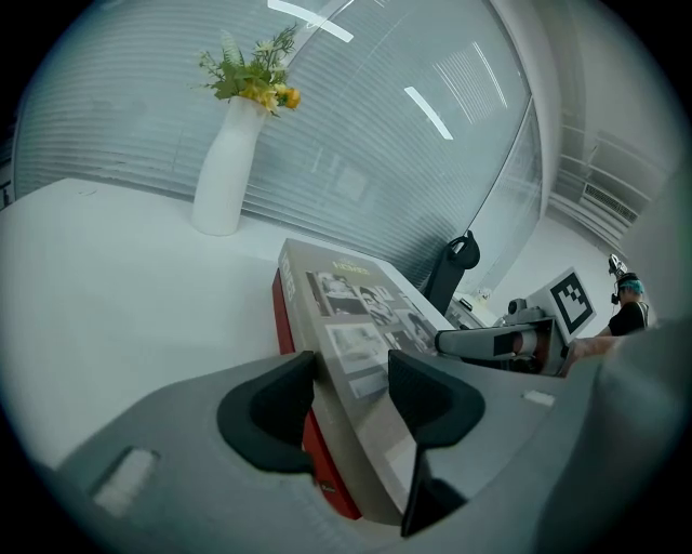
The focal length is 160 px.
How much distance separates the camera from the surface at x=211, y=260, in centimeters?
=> Approximately 20.3 cm.
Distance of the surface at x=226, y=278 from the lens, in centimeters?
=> Close to 19.4 cm.
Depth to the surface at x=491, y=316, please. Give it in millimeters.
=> That's 1240 mm.
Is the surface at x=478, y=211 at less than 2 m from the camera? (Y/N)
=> Y
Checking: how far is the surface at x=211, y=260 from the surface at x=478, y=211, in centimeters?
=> 121.7 cm or so.
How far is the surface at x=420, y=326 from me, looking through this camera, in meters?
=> 0.179 m, roughly.
